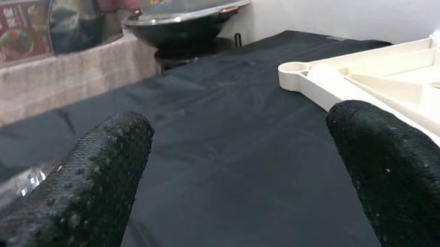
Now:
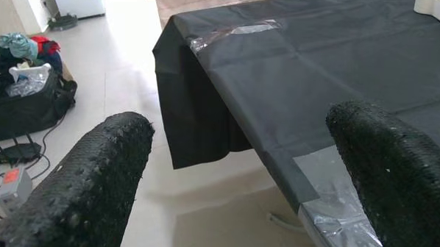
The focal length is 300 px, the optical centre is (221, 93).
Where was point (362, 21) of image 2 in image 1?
[220, 119]
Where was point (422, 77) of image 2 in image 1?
[292, 239]
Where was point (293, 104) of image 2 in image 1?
out of view
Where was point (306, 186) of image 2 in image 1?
out of view
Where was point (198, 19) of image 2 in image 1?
[6, 142]
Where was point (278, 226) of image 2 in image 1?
out of view
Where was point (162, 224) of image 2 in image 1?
out of view
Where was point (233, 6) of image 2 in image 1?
[67, 108]
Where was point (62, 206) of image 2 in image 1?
on the gripper
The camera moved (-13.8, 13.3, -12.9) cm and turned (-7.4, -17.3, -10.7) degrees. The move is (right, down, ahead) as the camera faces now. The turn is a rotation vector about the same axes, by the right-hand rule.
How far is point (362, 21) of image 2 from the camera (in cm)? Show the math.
In image 1: (220, 119)
Lens distortion: small
Corrected for the turn = (220, 119) rotated by (7.4, 17.3, 10.7) degrees = (311, 88)
Disparity in y = 88 - 21 = 67 px
Pixels from centre = 88 - 93 = -5 px
Depth = (focal length × move down - pixels from centre × move ahead) / disparity = (300 × 13.3 - (-5) × (-12.9)) / 67 = (3990 - 64.5) / 67 = 3925.5 / 67 = 58.6 cm
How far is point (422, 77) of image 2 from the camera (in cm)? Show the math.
In image 1: (292, 239)
Lens distortion: small
Corrected for the turn = (292, 239) rotated by (7.4, 17.3, 10.7) degrees = (362, 226)
Disparity in y = 226 - 77 = 149 px
Pixels from centre = 226 - 93 = 133 px
Depth = (focal length × move down - pixels from centre × move ahead) / disparity = (300 × 13.3 - 133 × (-12.9)) / 149 = (3990 - (-1715.7)) / 149 = 5705.7 / 149 = 38.3 cm
